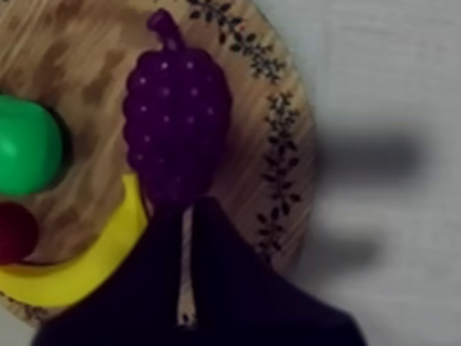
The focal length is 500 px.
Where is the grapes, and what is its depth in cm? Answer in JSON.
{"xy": [176, 121], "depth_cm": 29.5}
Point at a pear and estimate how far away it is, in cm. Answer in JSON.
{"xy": [15, 141], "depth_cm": 31.9}
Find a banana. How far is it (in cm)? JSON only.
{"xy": [82, 268], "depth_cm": 34.0}
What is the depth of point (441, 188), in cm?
30.7
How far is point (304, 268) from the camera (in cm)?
33.6
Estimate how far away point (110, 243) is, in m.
0.337
